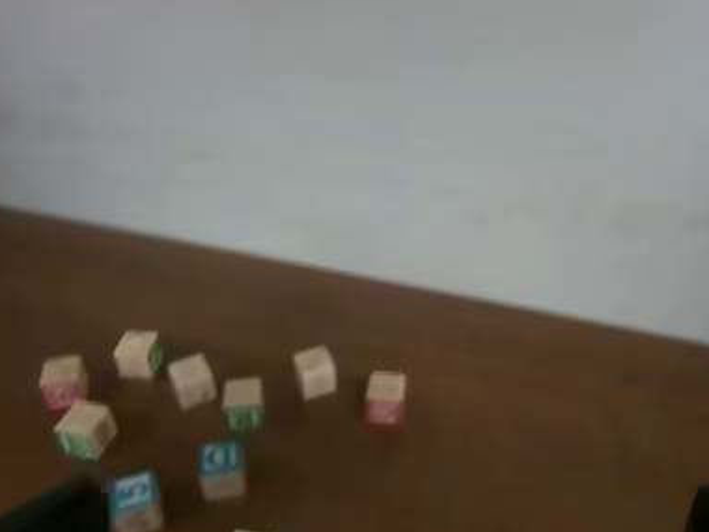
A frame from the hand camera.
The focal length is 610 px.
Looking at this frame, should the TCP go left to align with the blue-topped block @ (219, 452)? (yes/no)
yes
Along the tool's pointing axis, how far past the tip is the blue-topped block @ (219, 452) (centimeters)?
29.1
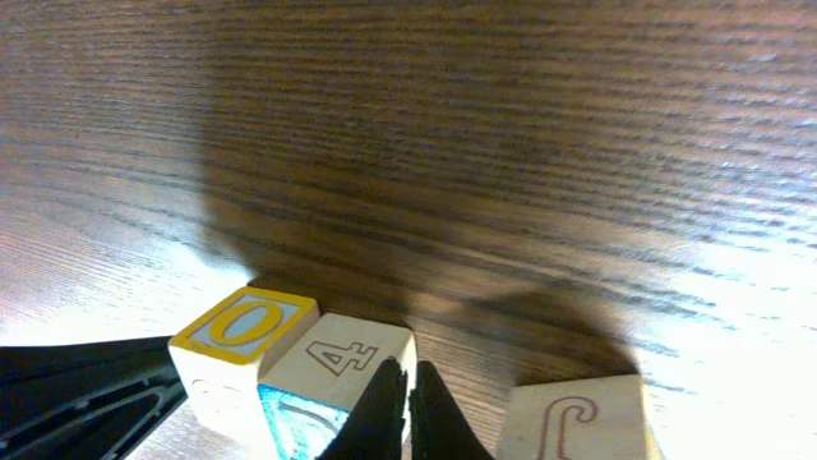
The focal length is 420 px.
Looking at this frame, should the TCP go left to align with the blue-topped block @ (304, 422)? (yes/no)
yes
